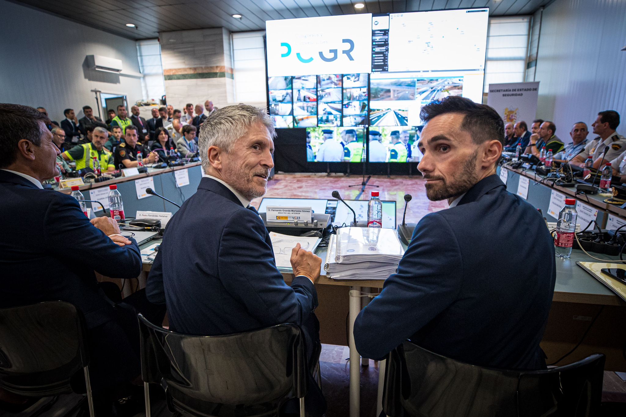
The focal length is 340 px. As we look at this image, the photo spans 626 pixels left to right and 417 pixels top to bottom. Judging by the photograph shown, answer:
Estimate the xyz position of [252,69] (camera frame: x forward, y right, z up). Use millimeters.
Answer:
(9367, -1678, 3813)

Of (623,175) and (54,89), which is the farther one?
(54,89)

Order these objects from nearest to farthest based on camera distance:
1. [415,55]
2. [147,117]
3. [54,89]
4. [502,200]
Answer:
1. [502,200]
2. [415,55]
3. [54,89]
4. [147,117]

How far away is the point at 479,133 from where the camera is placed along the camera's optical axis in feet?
3.23

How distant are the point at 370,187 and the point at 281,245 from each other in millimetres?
5176

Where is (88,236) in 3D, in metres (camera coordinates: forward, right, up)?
(1.24, -0.81, -0.10)

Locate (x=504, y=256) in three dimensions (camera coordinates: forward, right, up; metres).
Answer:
(0.77, 0.44, -0.11)

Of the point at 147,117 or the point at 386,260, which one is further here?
the point at 147,117

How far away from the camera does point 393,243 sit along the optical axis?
1.40 meters

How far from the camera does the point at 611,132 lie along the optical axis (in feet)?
14.6

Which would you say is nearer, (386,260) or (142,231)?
(386,260)

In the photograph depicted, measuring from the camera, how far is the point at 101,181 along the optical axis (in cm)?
348

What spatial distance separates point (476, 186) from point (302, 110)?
700cm

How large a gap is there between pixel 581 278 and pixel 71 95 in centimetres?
1025

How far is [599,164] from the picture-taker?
4.09 meters

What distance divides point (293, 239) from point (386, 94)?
20.2 ft

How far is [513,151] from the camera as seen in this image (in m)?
6.46

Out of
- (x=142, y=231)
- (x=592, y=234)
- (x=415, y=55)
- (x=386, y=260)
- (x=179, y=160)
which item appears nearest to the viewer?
(x=386, y=260)

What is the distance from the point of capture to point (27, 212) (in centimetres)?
115

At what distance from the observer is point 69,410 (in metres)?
1.65

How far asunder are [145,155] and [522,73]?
913 cm

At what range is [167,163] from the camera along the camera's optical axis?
4.85 metres

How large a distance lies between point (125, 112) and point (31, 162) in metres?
7.54
